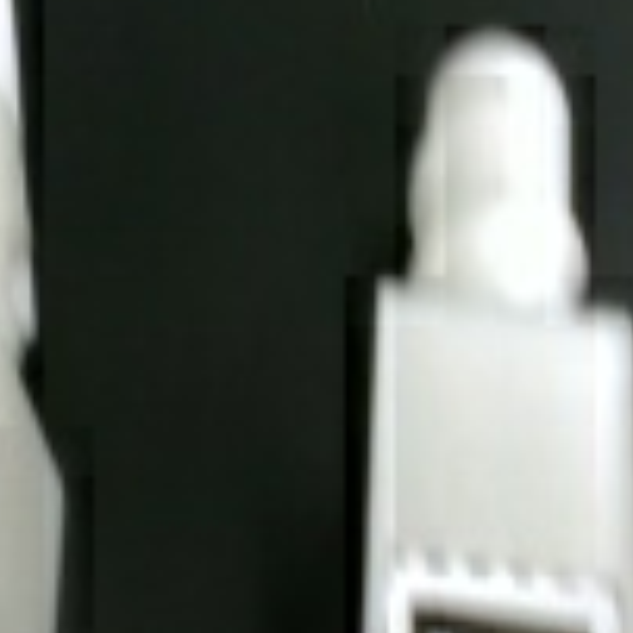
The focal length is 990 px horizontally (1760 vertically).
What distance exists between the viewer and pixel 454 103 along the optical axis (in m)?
0.13

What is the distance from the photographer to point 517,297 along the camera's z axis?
12.1 cm

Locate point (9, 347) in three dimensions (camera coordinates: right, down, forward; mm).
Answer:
(-42, 3, 138)

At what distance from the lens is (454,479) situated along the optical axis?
11.1 centimetres

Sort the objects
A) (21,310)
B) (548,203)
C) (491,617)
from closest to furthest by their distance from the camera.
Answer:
(491,617)
(548,203)
(21,310)

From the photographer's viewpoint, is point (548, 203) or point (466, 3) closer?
point (548, 203)

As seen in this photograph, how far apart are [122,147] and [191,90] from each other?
12 mm

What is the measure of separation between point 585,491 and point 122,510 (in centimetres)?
6.9

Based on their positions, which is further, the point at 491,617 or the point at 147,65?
the point at 147,65

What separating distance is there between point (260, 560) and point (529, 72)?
5.4 cm

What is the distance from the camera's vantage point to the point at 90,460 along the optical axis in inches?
5.82

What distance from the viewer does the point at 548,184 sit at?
129 mm

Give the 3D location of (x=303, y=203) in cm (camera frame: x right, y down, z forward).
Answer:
(-0.2, -1.0, 15.9)

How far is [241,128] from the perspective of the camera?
6.43 inches

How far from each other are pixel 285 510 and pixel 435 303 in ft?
0.12

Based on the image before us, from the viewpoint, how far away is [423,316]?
117 mm

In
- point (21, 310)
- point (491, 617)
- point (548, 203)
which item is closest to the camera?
point (491, 617)

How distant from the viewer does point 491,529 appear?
109 mm

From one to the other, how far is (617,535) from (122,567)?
71 mm

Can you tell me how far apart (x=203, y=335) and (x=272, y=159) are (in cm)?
2.1

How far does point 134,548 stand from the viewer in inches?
5.66

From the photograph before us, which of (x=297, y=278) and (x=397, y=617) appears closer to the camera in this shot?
(x=397, y=617)

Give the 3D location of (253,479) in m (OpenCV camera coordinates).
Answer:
(-0.009, 0.014, 0.146)
